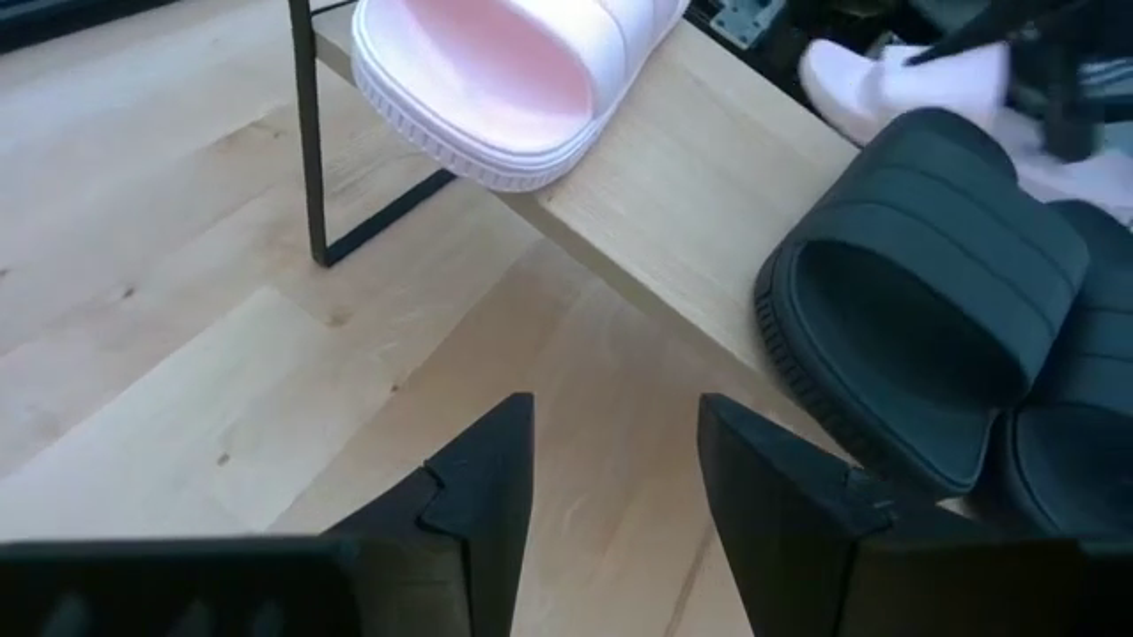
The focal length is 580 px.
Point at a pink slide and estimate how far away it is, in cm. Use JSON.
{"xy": [498, 76], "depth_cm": 20.6}
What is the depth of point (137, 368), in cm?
26.9
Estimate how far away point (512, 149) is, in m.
0.195
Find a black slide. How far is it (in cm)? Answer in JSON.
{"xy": [917, 285], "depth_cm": 19.8}
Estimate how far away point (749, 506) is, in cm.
8.3
